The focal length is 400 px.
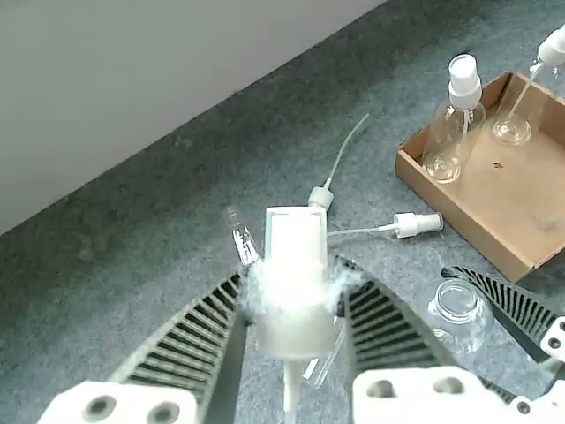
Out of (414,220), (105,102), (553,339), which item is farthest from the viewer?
(105,102)

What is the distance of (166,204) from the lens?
0.450 meters

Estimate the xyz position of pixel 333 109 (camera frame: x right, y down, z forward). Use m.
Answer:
(0.060, -0.123, 0.477)

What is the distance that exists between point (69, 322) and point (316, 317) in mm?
376

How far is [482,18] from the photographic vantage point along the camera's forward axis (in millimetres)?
508

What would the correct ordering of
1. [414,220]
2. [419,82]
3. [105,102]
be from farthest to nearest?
[419,82] → [105,102] → [414,220]

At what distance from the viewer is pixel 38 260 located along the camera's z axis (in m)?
0.442

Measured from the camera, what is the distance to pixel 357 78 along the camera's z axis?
1.616ft

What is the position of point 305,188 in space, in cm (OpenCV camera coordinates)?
(2.4, -2.6, 43.2)

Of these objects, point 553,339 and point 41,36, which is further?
point 41,36

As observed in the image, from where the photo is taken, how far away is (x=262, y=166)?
17.88 inches

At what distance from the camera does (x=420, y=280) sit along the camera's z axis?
1.207 feet

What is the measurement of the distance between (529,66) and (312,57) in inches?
10.08

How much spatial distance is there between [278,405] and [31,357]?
251 millimetres

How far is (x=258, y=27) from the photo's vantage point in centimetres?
46.1

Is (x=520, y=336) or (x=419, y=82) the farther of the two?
(x=419, y=82)

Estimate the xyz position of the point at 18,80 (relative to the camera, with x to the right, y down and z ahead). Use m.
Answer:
(-0.237, -0.118, 0.358)

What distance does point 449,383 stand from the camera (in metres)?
0.079

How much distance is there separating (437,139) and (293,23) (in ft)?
0.782

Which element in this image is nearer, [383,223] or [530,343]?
[530,343]

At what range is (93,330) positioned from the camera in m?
0.395

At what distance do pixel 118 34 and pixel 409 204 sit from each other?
0.327 metres

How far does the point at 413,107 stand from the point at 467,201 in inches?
5.21
